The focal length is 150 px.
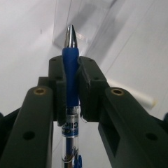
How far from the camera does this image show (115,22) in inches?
11.41

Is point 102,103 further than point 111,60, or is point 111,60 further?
point 111,60

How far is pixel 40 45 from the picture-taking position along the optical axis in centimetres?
23.0

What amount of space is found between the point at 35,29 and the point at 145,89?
196 millimetres

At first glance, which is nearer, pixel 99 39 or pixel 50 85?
pixel 50 85

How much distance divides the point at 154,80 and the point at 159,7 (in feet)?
0.579

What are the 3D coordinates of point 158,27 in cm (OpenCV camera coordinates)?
(13.9, -10.7, 31.1)

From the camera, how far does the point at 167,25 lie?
1.048 feet

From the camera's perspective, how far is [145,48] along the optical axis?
11.03 inches

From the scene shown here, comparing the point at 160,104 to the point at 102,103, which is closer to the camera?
the point at 102,103

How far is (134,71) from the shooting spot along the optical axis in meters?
0.254

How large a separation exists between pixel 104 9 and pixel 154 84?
0.539 feet

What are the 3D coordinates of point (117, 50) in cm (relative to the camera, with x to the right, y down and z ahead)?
(5.5, -5.6, 26.4)

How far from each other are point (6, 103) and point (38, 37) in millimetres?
116

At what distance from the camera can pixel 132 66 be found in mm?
257

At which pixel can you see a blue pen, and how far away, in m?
(71,66), 0.107 m

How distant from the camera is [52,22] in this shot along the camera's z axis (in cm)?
25.4

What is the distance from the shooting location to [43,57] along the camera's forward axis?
0.223m
